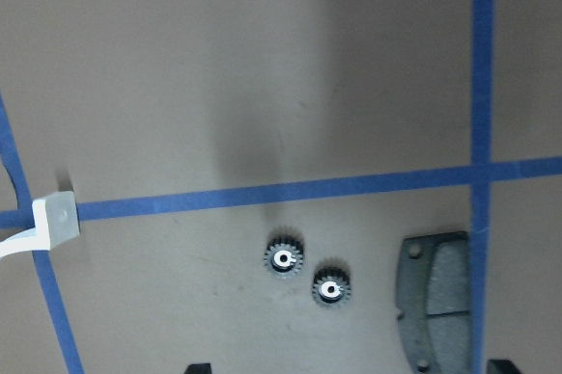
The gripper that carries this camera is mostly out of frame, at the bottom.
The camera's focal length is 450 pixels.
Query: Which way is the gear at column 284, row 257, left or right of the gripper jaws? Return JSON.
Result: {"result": "left"}
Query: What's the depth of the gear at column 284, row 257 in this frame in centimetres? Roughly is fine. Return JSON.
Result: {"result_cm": 25}
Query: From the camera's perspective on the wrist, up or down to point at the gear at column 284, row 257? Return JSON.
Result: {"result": "up"}
